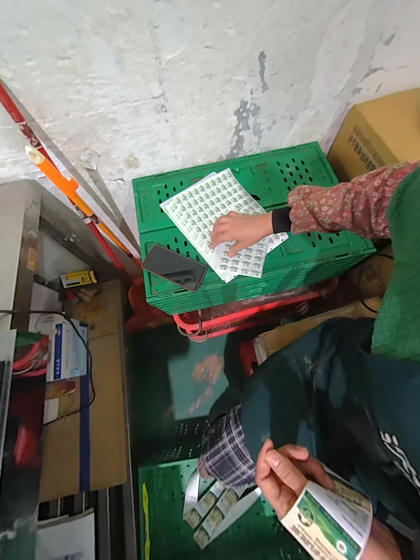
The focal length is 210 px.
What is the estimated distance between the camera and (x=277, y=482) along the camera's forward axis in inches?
10.14

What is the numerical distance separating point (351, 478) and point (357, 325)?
264mm

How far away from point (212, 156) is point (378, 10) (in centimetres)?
43.7

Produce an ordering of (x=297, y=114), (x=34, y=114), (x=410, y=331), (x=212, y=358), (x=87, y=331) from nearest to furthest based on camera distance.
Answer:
(x=410, y=331) < (x=34, y=114) < (x=297, y=114) < (x=87, y=331) < (x=212, y=358)

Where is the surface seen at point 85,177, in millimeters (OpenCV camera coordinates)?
(-373, -306, 633)

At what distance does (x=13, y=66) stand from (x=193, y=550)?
1.623 m

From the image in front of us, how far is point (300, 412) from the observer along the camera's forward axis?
1.303 ft

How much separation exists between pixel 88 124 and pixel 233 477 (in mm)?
838

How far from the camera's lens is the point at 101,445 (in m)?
0.851

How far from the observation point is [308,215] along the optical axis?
401 mm

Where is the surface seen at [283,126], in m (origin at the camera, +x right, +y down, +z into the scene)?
(0.214, -0.446, 0.615)

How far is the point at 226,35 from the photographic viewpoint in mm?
424

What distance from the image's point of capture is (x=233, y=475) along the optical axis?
16.29 inches

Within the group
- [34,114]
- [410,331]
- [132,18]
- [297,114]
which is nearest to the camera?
[410,331]

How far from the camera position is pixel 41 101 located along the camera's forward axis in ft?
1.494

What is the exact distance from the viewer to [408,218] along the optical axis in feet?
0.840

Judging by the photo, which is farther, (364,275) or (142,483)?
(142,483)

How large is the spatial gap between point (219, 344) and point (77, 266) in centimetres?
83.5

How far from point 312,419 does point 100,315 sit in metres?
0.956

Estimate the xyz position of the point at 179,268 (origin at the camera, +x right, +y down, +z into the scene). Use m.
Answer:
(-0.080, -0.030, 0.546)

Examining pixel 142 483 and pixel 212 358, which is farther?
pixel 212 358

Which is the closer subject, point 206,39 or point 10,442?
point 206,39

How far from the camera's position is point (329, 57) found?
491 mm
